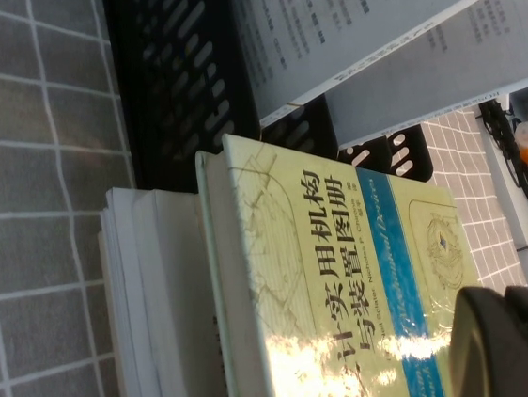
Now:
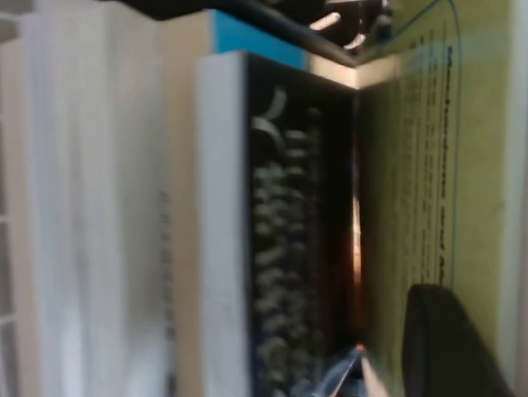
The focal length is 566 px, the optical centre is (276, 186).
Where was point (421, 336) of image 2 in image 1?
on the gripper
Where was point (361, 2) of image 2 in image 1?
[370, 143]
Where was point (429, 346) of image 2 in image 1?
on the gripper
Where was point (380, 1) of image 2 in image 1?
[384, 139]
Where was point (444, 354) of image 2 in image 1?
on the gripper
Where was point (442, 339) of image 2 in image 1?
on the gripper
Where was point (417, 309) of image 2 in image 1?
on the gripper
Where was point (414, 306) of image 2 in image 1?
on the gripper
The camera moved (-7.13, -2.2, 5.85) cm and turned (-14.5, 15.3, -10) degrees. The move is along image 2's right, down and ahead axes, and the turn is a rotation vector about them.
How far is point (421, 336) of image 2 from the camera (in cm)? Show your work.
Match in image 1: it moves with the camera, so can't triangulate
Estimated depth: about 9.2 cm
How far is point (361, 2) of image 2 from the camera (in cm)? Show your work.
Match in image 1: (370, 143)
Lens distortion: small
Without the rotation = (370, 143) rotated by (14.5, -15.3, 10) degrees = (238, -1)
Disparity in x = 238 - 361 = -123 px
Pixels from centre = 238 - 276 = -38 px
Depth = (focal length * move right - pixels from centre * move ahead) / disparity = (566 * (-7.13) - (-38) * 5.85) / (-123) = (-4035.58 - (-222.3)) / (-123) = -3813.28 / (-123) = 31.0 cm
